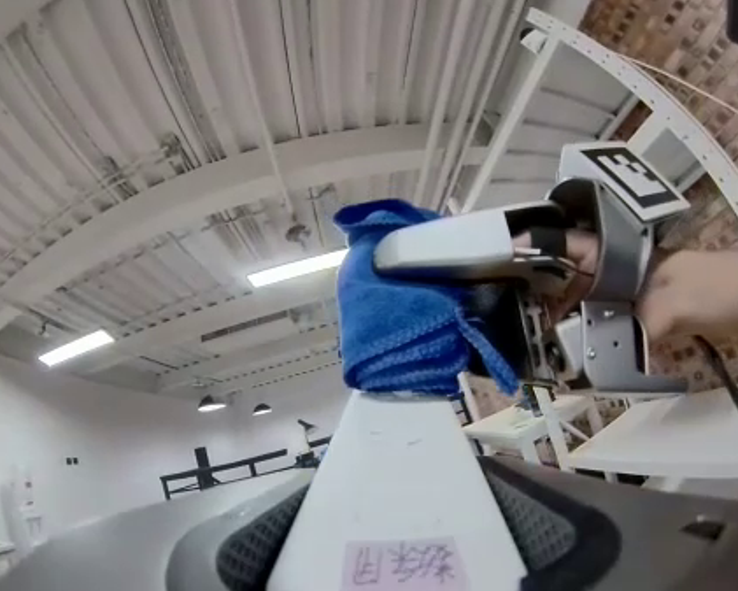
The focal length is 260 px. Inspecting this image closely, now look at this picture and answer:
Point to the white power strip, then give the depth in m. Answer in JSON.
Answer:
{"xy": [397, 465], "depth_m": 0.076}

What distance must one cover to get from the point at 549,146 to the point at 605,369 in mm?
1297

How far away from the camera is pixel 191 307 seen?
293.3cm

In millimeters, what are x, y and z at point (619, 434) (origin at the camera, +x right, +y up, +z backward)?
(1073, -550, -752)

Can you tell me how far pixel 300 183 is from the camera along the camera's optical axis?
1732 millimetres

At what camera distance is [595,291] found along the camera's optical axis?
10.1 centimetres

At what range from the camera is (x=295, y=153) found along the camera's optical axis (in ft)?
5.54

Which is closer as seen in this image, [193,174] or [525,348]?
[525,348]

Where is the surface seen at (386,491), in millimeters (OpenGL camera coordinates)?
(5, -57, -64)

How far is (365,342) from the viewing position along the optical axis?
129 millimetres

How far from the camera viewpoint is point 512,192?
1.21 metres

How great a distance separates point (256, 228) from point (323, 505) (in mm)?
2606

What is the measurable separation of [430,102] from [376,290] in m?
2.19

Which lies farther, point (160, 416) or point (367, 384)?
point (160, 416)

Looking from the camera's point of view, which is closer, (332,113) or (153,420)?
(332,113)

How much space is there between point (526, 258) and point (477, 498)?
108 millimetres

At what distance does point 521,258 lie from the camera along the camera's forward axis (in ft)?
0.39

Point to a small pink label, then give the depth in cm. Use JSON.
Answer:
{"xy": [400, 565], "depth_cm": 3.9}

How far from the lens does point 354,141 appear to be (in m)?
1.74
